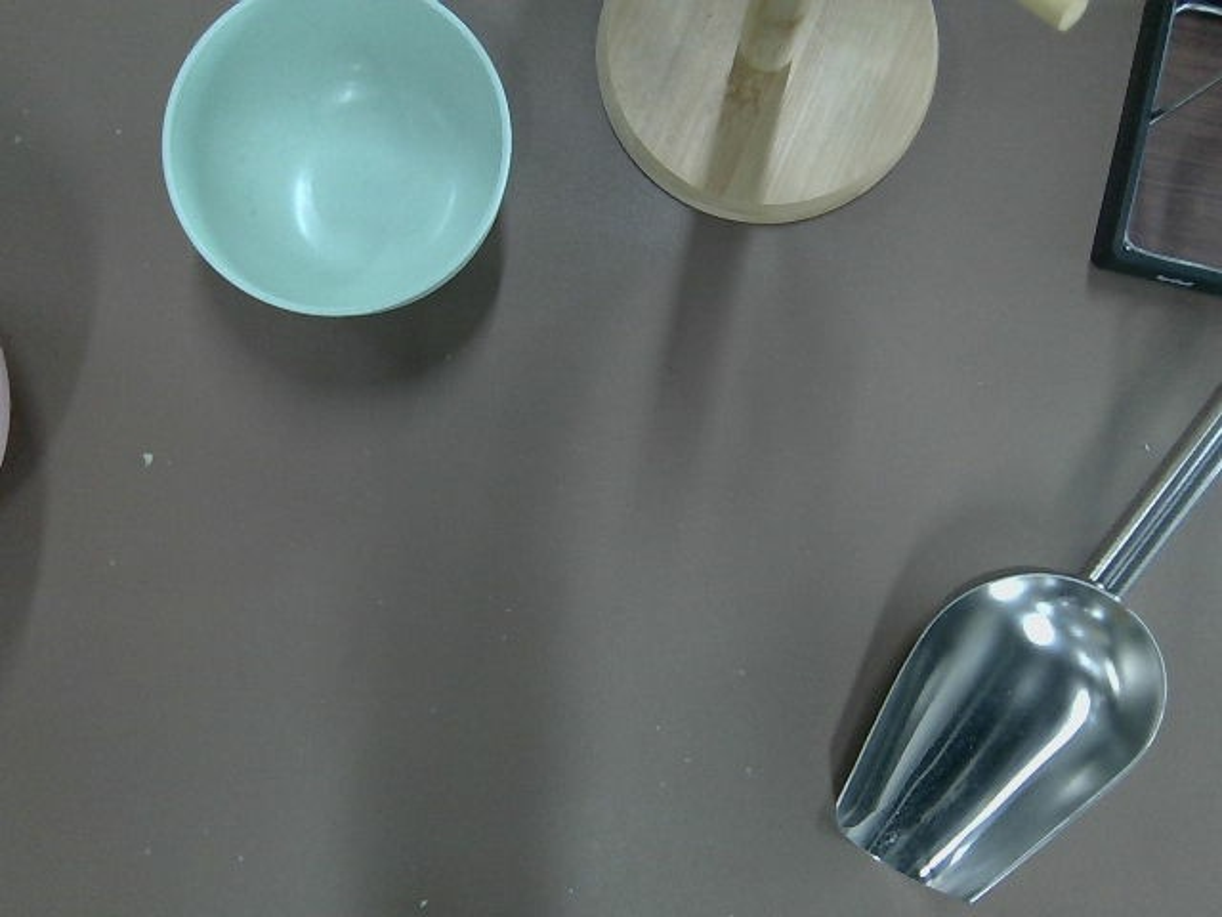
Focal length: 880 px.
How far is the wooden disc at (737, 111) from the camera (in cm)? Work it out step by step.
Actual span ≈ 13.8 cm
Endpoints: (608, 111), (925, 111)
Span in the image = 925 - 608 = 317 px
Distance from the camera = focal length * actual span / span in the image = 880 * 13.8 / 317 = 38.3 cm
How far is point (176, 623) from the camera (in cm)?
38.8
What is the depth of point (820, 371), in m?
0.390
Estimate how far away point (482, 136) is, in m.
0.353
